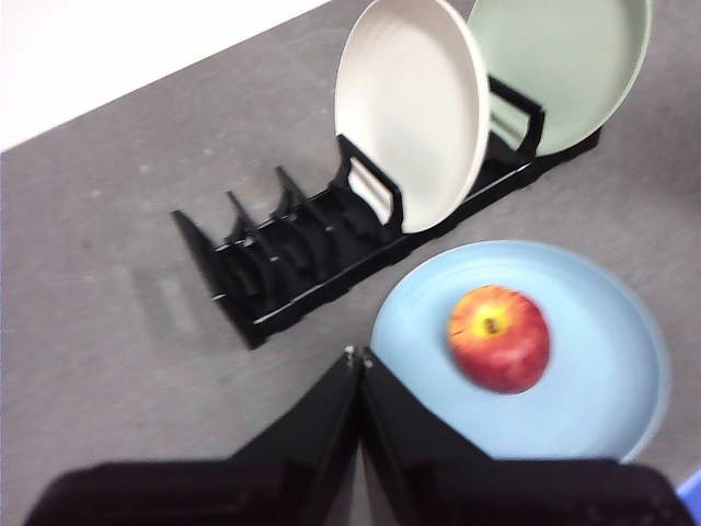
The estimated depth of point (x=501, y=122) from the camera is 51.4 cm.
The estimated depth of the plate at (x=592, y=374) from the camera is 36.1 cm.
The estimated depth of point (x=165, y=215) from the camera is 56.2 cm.
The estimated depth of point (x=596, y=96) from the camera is 44.1 cm.
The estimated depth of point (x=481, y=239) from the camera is 46.5 cm.
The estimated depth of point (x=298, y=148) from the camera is 60.1 cm.
